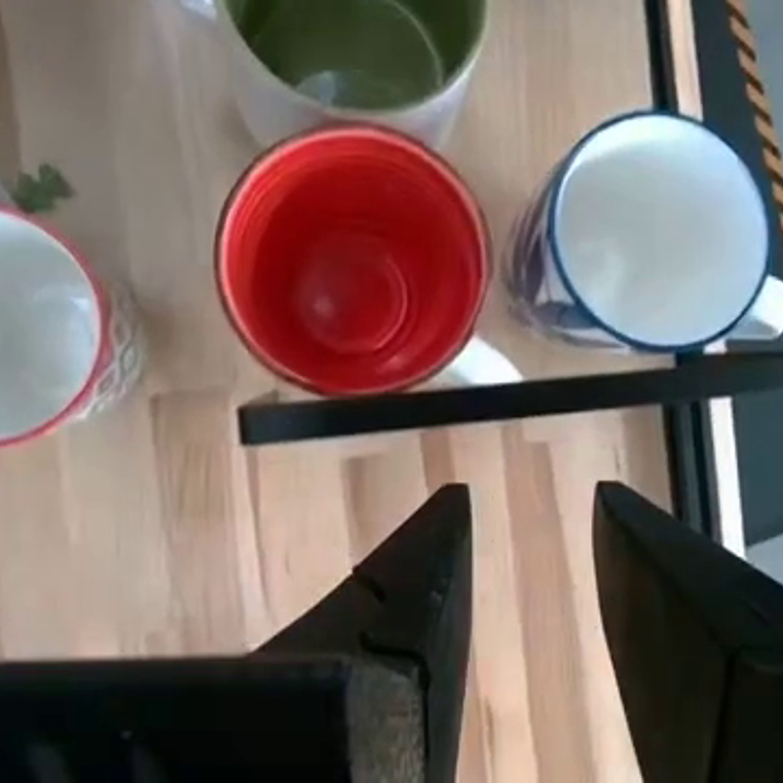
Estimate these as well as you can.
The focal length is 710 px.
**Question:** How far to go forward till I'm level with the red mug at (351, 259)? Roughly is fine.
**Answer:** 22 cm

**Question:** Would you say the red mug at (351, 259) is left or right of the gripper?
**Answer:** Left

